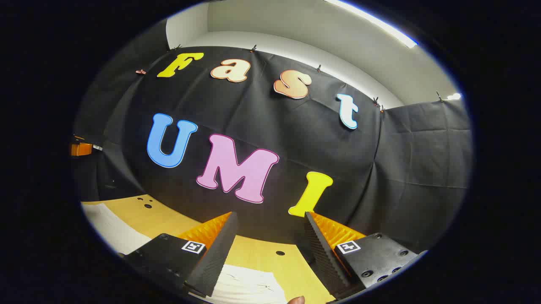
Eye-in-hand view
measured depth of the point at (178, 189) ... 643 millimeters
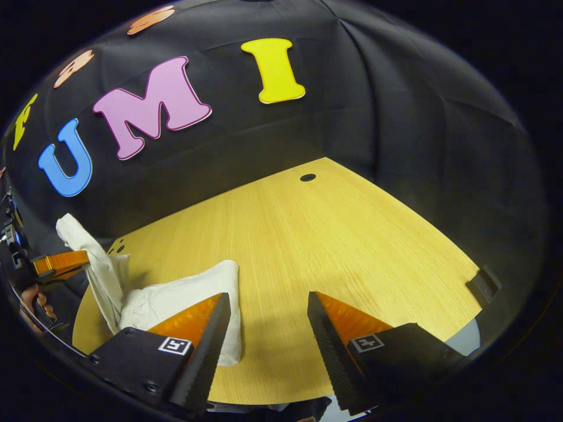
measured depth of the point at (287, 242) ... 399 millimeters
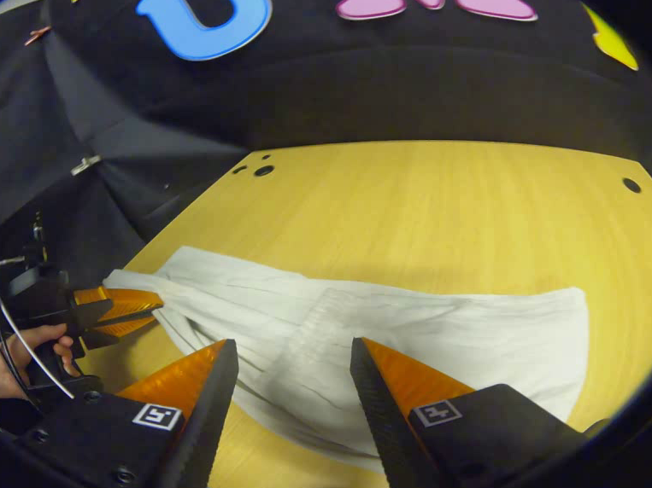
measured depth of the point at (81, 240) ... 698 millimeters
